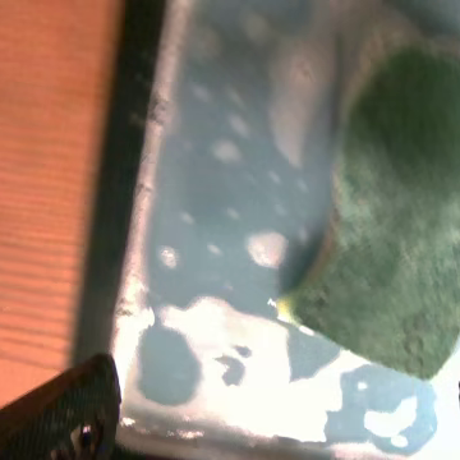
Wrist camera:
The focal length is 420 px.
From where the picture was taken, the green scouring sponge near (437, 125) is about 0.144m away.
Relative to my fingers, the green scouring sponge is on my right.
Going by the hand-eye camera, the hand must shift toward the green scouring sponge up.
